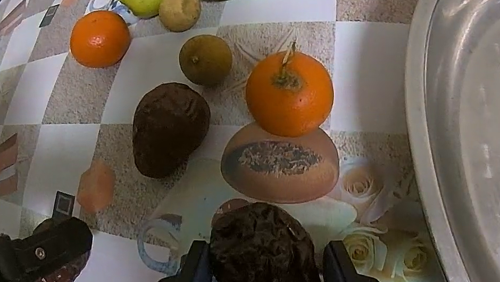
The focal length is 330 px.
Input: What width must the gripper clear to close on the brown fruit at (205, 58), in millimeters?
Output: I'd say 26 millimetres.
